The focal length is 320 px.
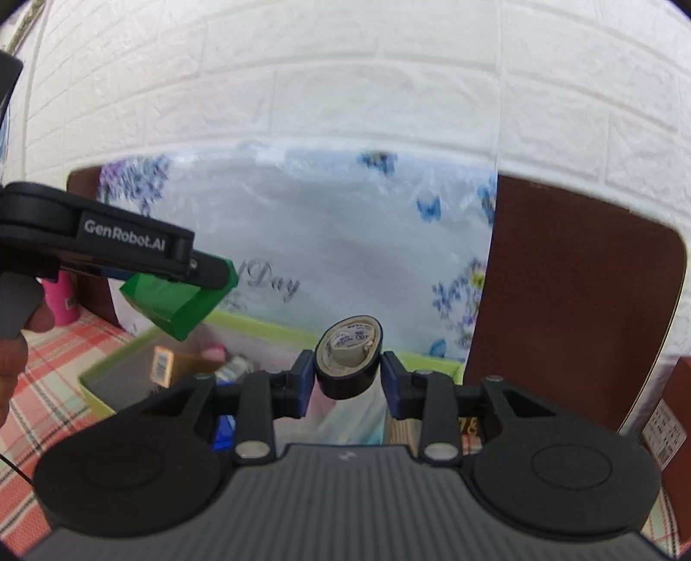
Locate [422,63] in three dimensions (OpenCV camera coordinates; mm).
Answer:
(63, -179, 218)

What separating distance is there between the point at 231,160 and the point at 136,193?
156 mm

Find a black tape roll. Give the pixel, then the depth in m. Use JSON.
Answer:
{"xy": [350, 358], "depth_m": 0.135}

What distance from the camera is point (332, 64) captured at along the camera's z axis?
0.239 metres

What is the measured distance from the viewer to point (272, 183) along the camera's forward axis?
26.6 cm

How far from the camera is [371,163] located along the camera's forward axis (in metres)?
0.238

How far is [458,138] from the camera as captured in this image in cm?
23.1

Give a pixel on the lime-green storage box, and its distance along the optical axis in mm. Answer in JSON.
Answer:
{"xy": [259, 326], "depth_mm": 296}

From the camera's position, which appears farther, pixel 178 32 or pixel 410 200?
pixel 178 32

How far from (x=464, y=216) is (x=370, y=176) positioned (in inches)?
3.08

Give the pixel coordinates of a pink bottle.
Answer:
[65, 302]

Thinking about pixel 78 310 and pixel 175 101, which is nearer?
pixel 175 101

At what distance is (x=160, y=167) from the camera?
300 mm

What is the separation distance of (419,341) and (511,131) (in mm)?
195

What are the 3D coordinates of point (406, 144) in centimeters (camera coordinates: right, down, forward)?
(5.0, -11.1, 24.6)

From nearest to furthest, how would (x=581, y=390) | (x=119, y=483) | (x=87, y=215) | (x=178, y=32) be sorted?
(x=119, y=483)
(x=87, y=215)
(x=581, y=390)
(x=178, y=32)

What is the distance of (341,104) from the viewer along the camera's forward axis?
250mm

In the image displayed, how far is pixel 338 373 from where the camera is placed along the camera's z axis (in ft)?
0.408

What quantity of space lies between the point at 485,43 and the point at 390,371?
263 mm

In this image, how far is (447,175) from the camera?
224 mm
